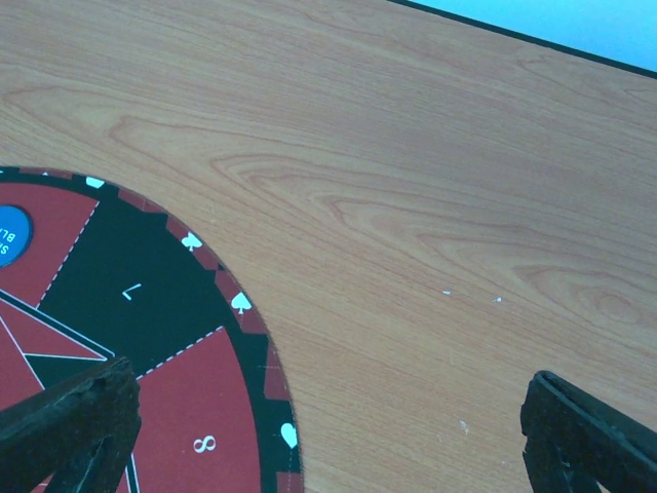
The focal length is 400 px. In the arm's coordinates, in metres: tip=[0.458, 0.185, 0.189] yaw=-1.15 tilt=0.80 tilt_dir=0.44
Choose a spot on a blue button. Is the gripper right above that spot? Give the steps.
Blue button: at (22, 228)
Going straight down, the gripper lands at: (342, 379)
Error right in the picture ≈ -0.237 m
Error up in the picture ≈ 0.108 m
Picture right, in the arm's axes = (cos(yaw), sin(yaw)) = (cos(-1.15), sin(-1.15)) = (0.408, -0.913)
Picture up, in the arm's axes = (-sin(yaw), cos(yaw)) = (0.913, 0.408)
Move = error right · picture right + error up · picture up = -0.237 · (0.408, -0.913) + 0.108 · (0.913, 0.408) = (0.002, 0.260) m
Target = tip + move = (0.458, 0.185) + (0.002, 0.260) = (0.460, 0.445) m
Distance to move = √(0.002² + 0.260²) = 0.260 m
Lined up (within 0.02 m)? 0.260 ≥ 0.02, so no
